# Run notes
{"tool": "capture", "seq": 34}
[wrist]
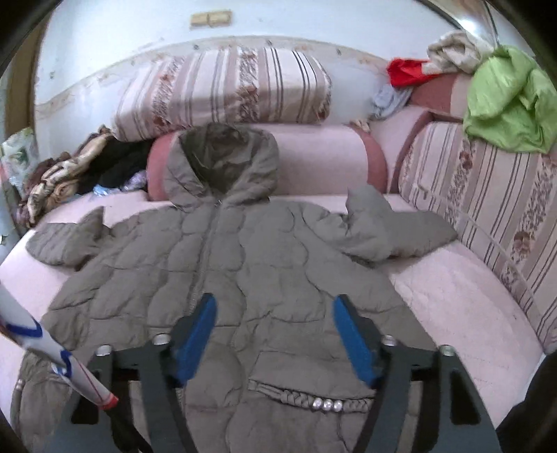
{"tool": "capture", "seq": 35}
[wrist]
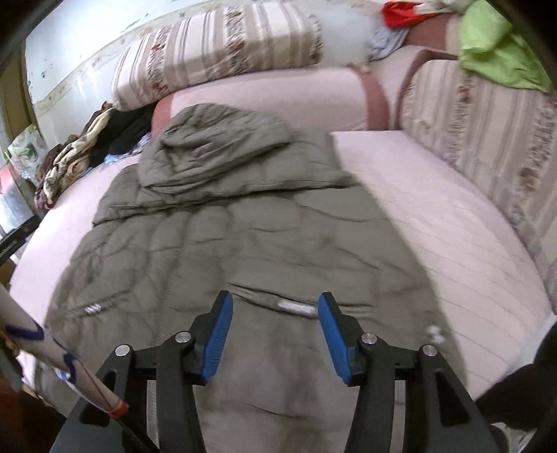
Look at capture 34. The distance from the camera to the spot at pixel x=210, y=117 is 569mm.
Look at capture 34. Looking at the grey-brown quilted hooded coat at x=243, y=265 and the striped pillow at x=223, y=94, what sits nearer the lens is the grey-brown quilted hooded coat.
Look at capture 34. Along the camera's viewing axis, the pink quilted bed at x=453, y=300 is 266mm out.
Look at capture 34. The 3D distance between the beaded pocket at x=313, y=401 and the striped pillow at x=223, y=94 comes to 716mm.
